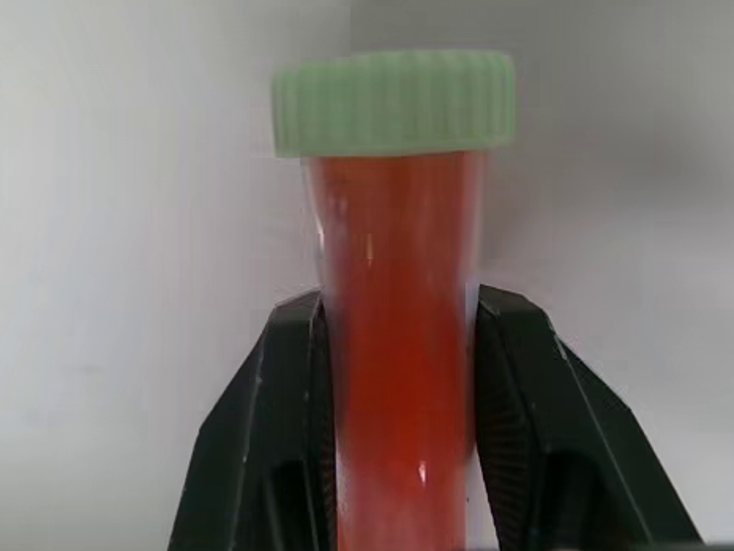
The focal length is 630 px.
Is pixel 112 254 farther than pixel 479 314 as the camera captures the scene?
Yes

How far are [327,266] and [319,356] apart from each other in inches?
0.49

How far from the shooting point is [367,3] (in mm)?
105

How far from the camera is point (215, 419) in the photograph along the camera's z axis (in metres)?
0.067

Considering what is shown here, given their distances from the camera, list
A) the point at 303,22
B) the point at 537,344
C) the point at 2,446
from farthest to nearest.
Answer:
the point at 2,446 > the point at 303,22 > the point at 537,344

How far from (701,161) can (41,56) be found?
0.118 meters

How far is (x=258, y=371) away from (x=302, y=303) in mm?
17

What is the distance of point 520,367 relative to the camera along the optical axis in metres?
0.073

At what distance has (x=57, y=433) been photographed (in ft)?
0.423

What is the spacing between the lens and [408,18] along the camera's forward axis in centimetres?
10.5

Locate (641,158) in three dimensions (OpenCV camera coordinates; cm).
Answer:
(4.6, -2.0, 10.6)

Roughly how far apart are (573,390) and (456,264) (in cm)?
2.1

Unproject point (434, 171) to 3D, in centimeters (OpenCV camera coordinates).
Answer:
(0.8, -1.3, 7.6)

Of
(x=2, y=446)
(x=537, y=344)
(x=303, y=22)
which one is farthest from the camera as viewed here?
(x=2, y=446)

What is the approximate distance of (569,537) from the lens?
2.60 inches

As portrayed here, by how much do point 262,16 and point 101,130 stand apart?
0.119 ft

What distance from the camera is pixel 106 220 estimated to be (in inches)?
4.60

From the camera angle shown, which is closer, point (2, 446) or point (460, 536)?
point (460, 536)

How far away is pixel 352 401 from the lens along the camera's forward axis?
8.5 cm

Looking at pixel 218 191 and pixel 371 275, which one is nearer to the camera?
pixel 371 275

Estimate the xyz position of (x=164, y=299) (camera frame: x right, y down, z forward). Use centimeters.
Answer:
(-3.9, 0.5, 12.0)

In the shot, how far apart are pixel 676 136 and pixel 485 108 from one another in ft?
0.164

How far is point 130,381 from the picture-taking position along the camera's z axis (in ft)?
0.409
